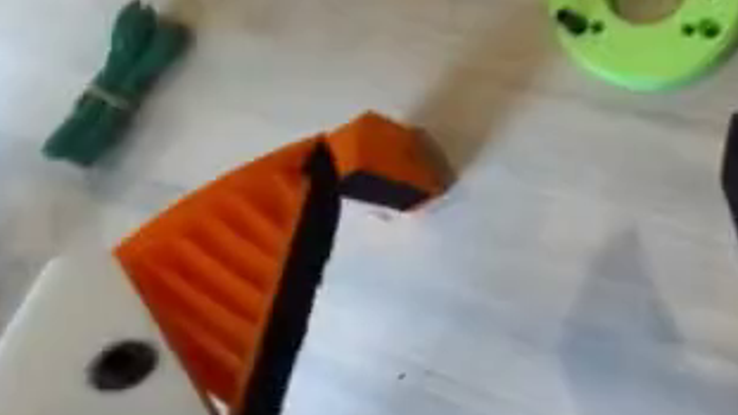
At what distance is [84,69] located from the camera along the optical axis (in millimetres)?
526

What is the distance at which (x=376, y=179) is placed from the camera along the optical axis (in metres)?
0.363

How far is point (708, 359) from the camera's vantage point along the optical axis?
0.351 m

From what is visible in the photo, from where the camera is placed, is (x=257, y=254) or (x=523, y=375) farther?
(x=523, y=375)

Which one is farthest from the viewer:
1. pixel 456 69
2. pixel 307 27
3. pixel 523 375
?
pixel 307 27

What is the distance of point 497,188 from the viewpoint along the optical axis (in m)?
0.404

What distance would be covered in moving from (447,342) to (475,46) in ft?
0.471

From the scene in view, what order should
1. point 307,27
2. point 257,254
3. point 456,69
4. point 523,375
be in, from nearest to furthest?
point 257,254 → point 523,375 → point 456,69 → point 307,27

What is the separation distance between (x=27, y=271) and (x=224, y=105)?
144mm

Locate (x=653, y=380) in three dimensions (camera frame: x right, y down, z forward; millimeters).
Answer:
(120, 74, 359)

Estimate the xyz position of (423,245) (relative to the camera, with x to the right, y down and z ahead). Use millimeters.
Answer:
(27, 18, 415)

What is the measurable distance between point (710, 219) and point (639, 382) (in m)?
0.076

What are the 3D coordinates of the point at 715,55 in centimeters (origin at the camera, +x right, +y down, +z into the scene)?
(14.8, -6.5, 35.2)

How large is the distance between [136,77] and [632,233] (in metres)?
0.273

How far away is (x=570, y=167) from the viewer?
1.280 ft

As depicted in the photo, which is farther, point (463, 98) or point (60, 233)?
point (60, 233)

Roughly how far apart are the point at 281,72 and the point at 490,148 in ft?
0.415

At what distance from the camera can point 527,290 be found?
1.278 feet

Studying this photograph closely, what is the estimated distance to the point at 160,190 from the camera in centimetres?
48.6

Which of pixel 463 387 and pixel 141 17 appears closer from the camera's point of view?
pixel 463 387

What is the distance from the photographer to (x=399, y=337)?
1.357ft

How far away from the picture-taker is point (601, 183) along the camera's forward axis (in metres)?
0.382

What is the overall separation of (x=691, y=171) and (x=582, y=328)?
0.276 ft
